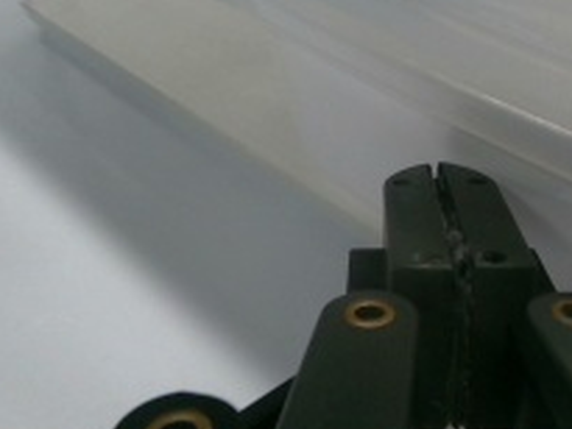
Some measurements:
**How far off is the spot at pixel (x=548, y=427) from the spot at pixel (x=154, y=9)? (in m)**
Straight line: 0.206m.

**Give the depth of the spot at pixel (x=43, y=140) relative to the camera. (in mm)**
Maybe 222mm.

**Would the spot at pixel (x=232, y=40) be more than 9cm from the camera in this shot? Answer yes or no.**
yes

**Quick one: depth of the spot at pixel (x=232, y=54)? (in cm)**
Maybe 20.4cm.

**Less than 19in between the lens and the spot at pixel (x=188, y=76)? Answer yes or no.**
yes

